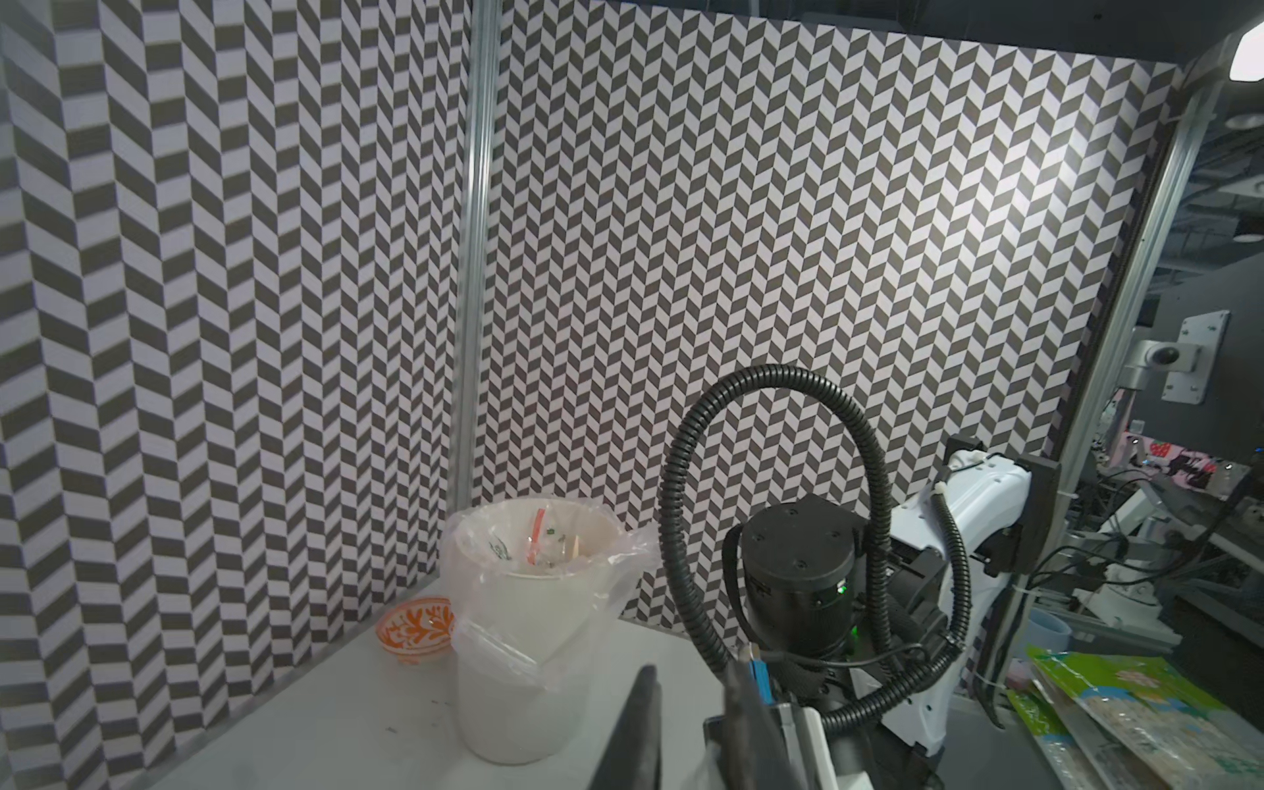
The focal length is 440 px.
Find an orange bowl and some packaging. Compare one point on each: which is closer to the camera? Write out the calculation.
Orange bowl: at (415, 627), depth ≈ 60.5 cm
Packaging: at (537, 602), depth ≈ 44.2 cm
Comparison: 44.2 < 60.5
Closer: packaging
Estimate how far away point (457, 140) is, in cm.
67.5
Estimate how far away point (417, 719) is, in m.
0.53
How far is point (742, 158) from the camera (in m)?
0.66
